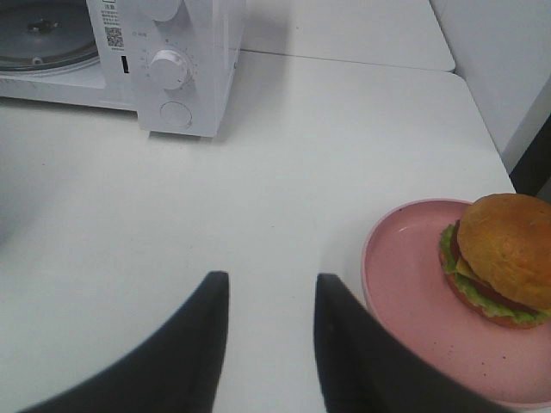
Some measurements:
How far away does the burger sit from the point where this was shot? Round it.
About 12 inches

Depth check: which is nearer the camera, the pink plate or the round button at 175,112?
The pink plate

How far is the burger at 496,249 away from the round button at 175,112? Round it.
About 12 inches

